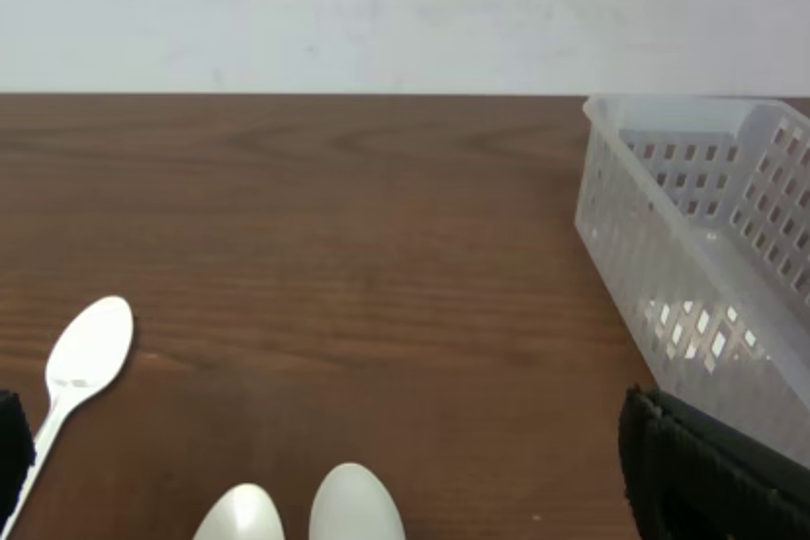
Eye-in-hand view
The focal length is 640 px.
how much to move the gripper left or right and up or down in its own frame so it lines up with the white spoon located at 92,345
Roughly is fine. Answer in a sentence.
It's 0.11 m to the left and 0.14 m down.
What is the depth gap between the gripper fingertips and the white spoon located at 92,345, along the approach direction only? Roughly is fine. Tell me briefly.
0.19 m.
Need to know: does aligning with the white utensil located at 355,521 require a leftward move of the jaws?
no
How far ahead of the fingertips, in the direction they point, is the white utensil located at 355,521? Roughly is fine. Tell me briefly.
Something like 0.10 m.
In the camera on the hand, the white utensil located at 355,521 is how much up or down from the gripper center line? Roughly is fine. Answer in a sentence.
Jog 0.15 m down.
